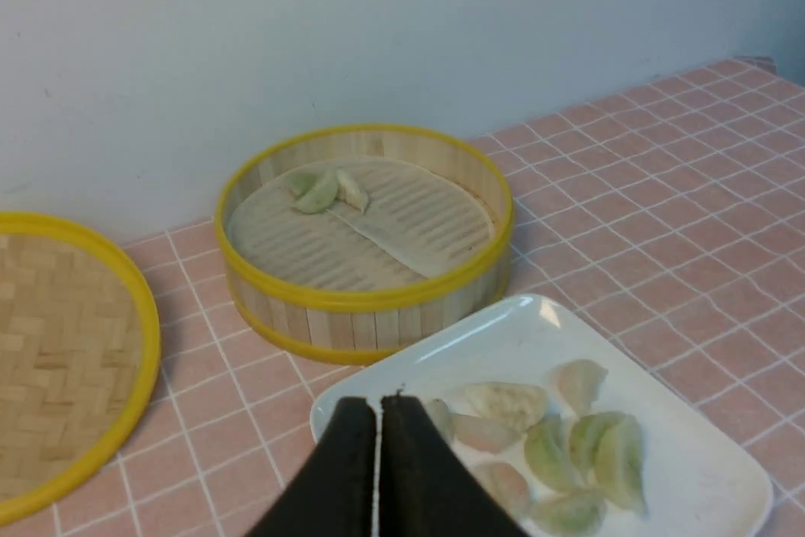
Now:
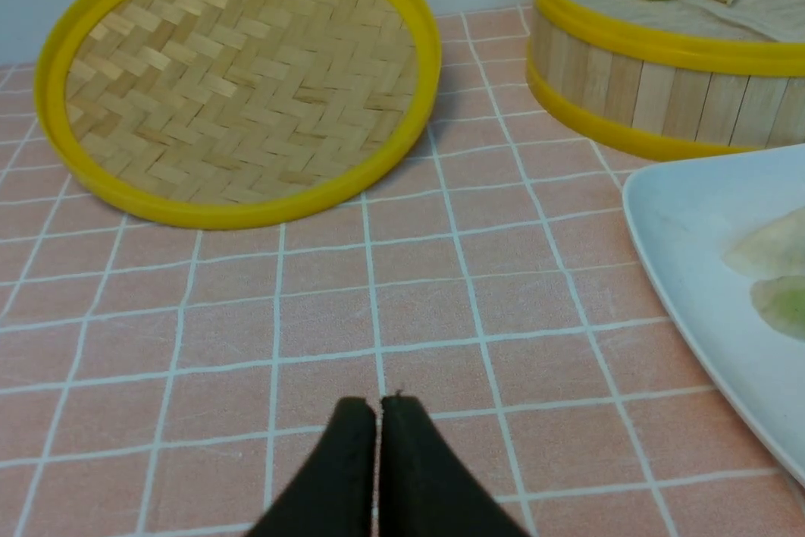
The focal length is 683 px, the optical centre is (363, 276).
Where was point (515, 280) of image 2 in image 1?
[250, 508]
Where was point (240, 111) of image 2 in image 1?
out of view
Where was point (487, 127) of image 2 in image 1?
[209, 355]
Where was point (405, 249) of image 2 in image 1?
[163, 501]
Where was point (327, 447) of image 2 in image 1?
on the gripper
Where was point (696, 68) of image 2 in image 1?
[341, 311]
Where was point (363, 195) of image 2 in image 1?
[118, 453]
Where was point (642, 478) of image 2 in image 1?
out of view
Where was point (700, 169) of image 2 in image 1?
[359, 382]
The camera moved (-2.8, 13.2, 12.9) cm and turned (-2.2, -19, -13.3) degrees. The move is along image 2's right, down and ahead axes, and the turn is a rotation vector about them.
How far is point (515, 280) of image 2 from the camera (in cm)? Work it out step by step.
In image 1: (250, 508)
Lens distortion: small
With the camera's turn undone = (250, 508) rotated by (2.2, 19, 13.3) degrees = (430, 471)
Disparity in y = 471 - 280 = 191 px
Pixels from centre = 471 - 276 = 195 px
Depth = (focal length · move down - pixels from centre · move ahead) / disparity = (683 · 13.2 - 195 · 12.9) / 191 = (9015.6 - 2515.5) / 191 = 6500.1 / 191 = 34.0 cm
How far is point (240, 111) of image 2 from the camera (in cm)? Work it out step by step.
In image 1: out of view, so can't triangulate
Estimated depth ≈ 45.8 cm
